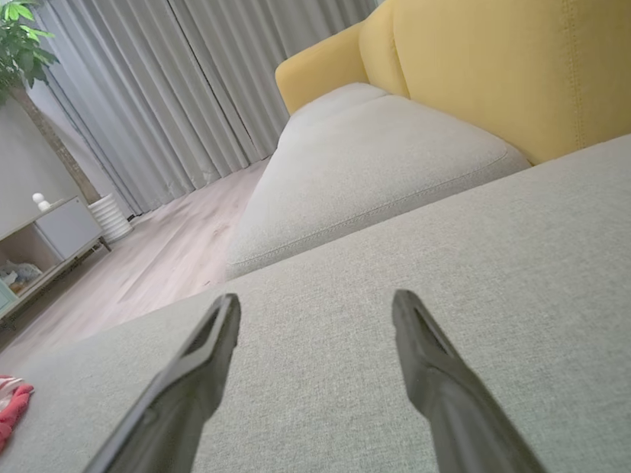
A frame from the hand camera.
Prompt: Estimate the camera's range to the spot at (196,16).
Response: About 337 cm

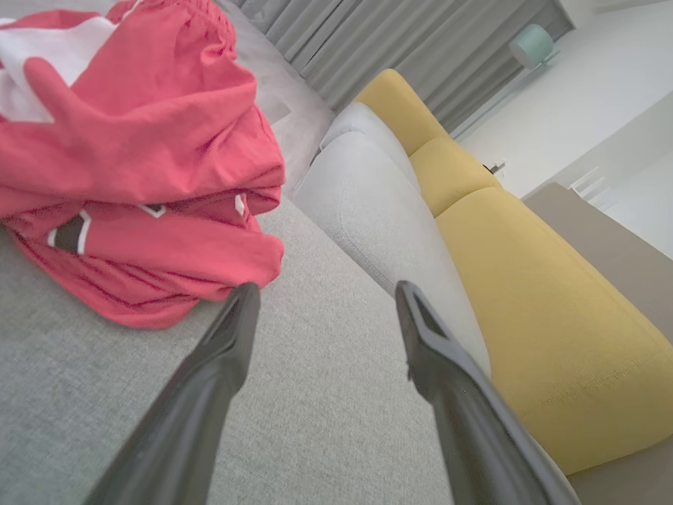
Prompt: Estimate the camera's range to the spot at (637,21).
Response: About 231 cm

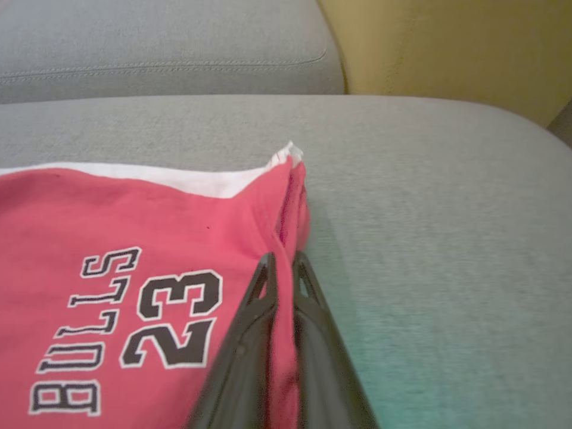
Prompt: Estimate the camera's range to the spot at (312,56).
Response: About 42 cm

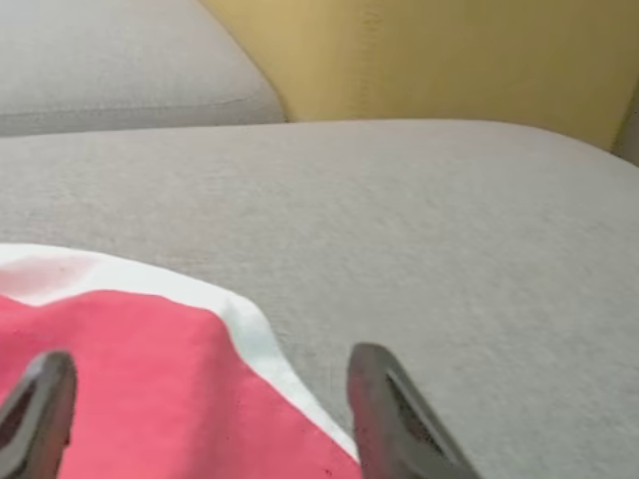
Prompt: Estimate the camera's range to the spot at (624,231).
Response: About 37 cm

